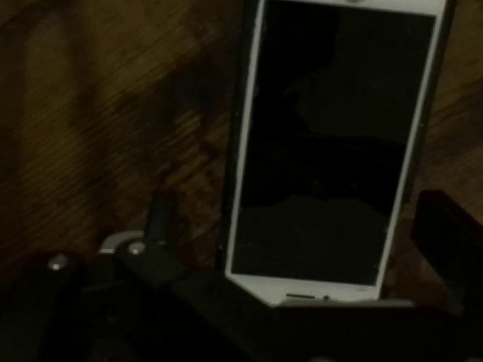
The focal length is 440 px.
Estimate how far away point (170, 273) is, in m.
0.098
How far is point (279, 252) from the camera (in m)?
0.178
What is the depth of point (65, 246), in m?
0.184
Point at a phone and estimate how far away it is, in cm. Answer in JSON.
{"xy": [347, 14], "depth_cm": 15.1}
